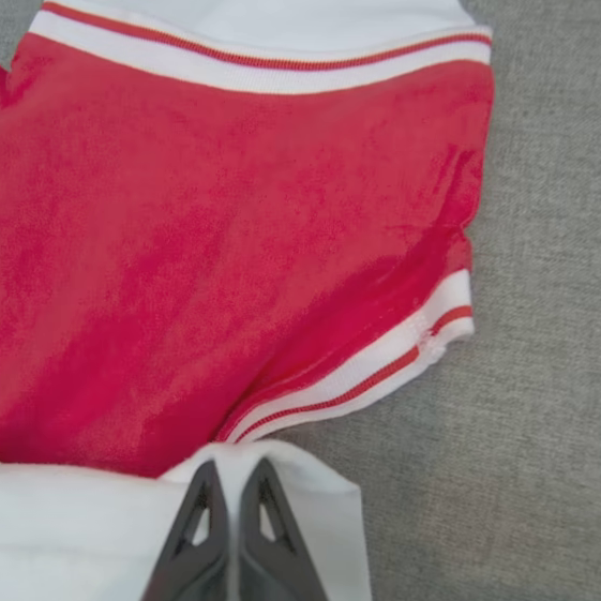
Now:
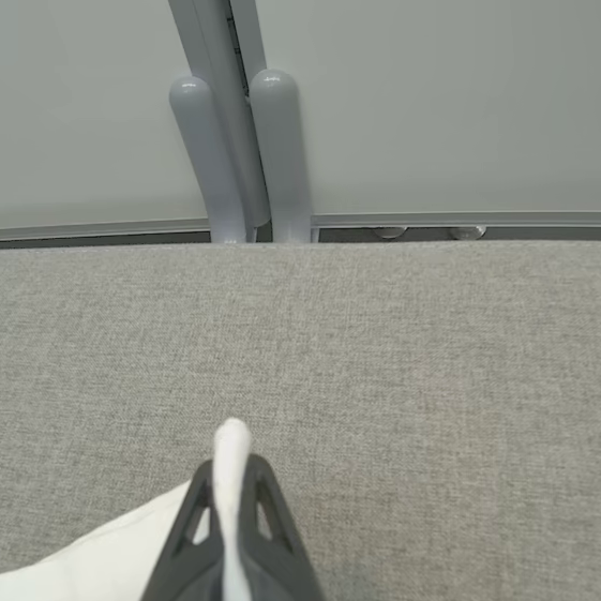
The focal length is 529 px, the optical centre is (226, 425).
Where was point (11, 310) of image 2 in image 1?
out of view
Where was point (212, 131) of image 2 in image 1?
out of view
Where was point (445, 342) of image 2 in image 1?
out of view
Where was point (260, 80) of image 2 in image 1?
out of view
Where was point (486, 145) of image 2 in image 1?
out of view
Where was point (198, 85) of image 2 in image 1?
out of view
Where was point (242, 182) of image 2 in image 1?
out of view
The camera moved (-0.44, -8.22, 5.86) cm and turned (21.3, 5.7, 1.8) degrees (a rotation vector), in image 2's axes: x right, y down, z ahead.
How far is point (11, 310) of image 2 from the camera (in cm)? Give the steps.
Same point in image 1: out of view, so can't triangulate
Estimated depth ≈ 21.9 cm
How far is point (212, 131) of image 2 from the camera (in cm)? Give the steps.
Same point in image 1: out of view, so can't triangulate
Estimated depth ≈ 46.3 cm
